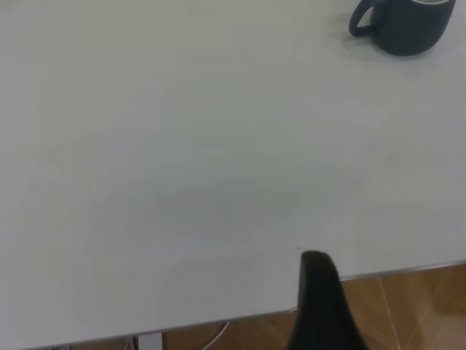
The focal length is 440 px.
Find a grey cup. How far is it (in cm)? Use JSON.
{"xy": [408, 30], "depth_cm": 52.8}
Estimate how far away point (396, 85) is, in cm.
55.4
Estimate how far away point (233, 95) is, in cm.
55.2
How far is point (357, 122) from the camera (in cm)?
53.1
